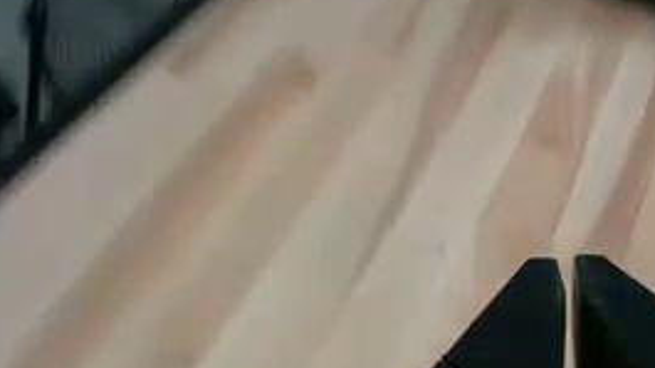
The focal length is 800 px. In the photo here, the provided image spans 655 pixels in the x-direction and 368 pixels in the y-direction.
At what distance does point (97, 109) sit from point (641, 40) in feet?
1.233

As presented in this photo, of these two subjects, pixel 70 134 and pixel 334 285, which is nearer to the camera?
pixel 334 285

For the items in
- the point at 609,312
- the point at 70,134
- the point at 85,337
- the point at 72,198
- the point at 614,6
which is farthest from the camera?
the point at 614,6

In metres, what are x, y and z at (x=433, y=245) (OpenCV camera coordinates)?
(0.059, 0.034, 0.443)

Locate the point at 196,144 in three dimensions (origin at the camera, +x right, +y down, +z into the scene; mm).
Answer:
(-72, -23, 488)

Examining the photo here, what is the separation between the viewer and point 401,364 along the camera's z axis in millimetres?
395

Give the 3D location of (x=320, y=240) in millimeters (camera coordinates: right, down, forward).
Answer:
(-2, 30, 443)

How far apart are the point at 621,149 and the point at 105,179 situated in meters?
0.307

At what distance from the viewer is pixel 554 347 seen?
0.076 m

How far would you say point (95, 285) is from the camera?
425mm

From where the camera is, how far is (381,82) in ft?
1.742

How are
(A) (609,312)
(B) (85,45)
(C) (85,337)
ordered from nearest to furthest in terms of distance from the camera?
(A) (609,312)
(C) (85,337)
(B) (85,45)

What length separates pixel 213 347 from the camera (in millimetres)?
402

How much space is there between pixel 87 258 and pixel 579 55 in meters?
0.346

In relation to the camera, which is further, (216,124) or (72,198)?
(216,124)

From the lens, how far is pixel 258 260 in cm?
43.4

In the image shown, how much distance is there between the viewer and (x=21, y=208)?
45.4cm

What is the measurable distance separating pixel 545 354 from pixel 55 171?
43.0cm

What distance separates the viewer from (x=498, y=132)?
50.2cm

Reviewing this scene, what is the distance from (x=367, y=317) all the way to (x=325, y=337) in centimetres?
2.3

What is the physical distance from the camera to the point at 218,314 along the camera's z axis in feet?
1.355

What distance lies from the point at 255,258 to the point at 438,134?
14.0 cm
